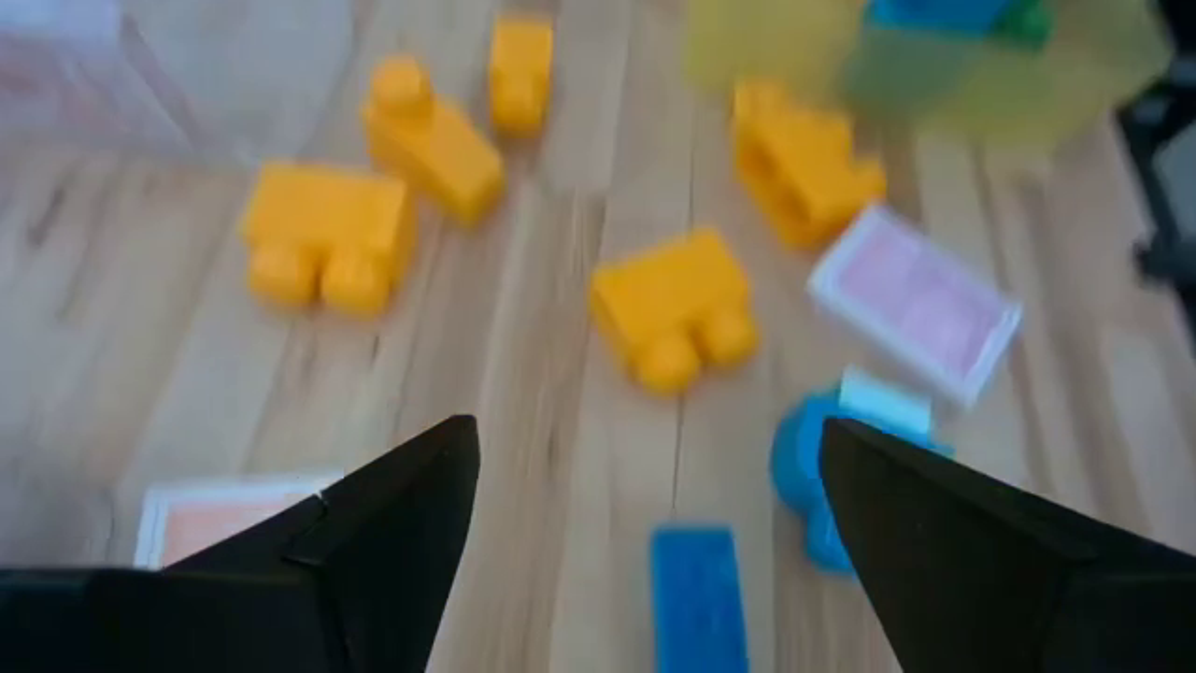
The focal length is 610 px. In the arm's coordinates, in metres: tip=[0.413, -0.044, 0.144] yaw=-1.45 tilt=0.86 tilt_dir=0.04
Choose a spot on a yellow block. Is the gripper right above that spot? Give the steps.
Yellow block: at (329, 215)
Going straight down, the gripper lands at: (595, 573)
Offset right in the picture: about -0.118 m
Offset up in the picture: about 0.136 m
Picture right, in the arm's axes = (cos(yaw), sin(yaw)) = (cos(-1.45), sin(-1.45)) = (0.121, -0.993)
Picture up, in the arm's axes = (-sin(yaw), cos(yaw)) = (0.993, 0.121)
Move = offset right * picture right + offset up * picture up = -0.118 * (0.121, -0.993) + 0.136 * (0.993, 0.121) = (0.121, 0.134) m
Goal = tip + move = (0.413, -0.044) + (0.121, 0.134) = (0.534, 0.090) m
Distance to move = sqrt(0.121^2 + 0.134^2) = 0.181 m
Lined up (within 0.02 m)? 0.181 >= 0.02, so no
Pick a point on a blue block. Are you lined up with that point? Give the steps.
Blue block: at (696, 572)
Going straight down, the gripper lands at: (595, 573)
Offset right in the picture: about 0.037 m
Offset up in the picture: about 0.000 m
Picture right, in the arm's axes = (cos(yaw), sin(yaw)) = (cos(-1.45), sin(-1.45)) = (0.121, -0.993)
Picture up, in the arm's axes = (-sin(yaw), cos(yaw)) = (0.993, 0.121)
Move = offset right * picture right + offset up * picture up = 0.037 * (0.121, -0.993) + 0.000 * (0.993, 0.121) = (0.004, -0.037) m
Goal = tip + move = (0.413, -0.044) + (0.004, -0.037) = (0.417, -0.081) m
Distance to move = sqrt(0.004^2 + (-0.037)^2) = 0.037 m
Lined up (within 0.02 m)? 0.037 >= 0.02, so no
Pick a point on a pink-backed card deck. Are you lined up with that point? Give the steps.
Pink-backed card deck: at (890, 281)
Going straight down, the gripper lands at: (595, 573)
Offset right in the picture: about 0.141 m
Offset up in the picture: about 0.132 m
Picture right, in the arm's axes = (cos(yaw), sin(yaw)) = (cos(-1.45), sin(-1.45)) = (0.121, -0.993)
Picture up, in the arm's axes = (-sin(yaw), cos(yaw)) = (0.993, 0.121)
Move = offset right * picture right + offset up * picture up = 0.141 * (0.121, -0.993) + 0.132 * (0.993, 0.121) = (0.148, -0.124) m
Goal = tip + move = (0.413, -0.044) + (0.148, -0.124) = (0.561, -0.168) m
Distance to move = sqrt(0.148^2 + (-0.124)^2) = 0.193 m
Lined up (within 0.02 m)? 0.193 >= 0.02, so no
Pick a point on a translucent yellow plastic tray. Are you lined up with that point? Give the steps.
Translucent yellow plastic tray: at (991, 90)
Going straight down, the gripper lands at: (595, 573)
Offset right in the picture: about 0.211 m
Offset up in the picture: about 0.243 m
Picture right, in the arm's axes = (cos(yaw), sin(yaw)) = (cos(-1.45), sin(-1.45)) = (0.121, -0.993)
Picture up, in the arm's axes = (-sin(yaw), cos(yaw)) = (0.993, 0.121)
Move = offset right * picture right + offset up * picture up = 0.211 * (0.121, -0.993) + 0.243 * (0.993, 0.121) = (0.267, -0.180) m
Goal = tip + move = (0.413, -0.044) + (0.267, -0.180) = (0.680, -0.224) m
Distance to move = sqrt(0.267^2 + (-0.180)^2) = 0.322 m
Lined up (within 0.02 m)? 0.322 >= 0.02, so no
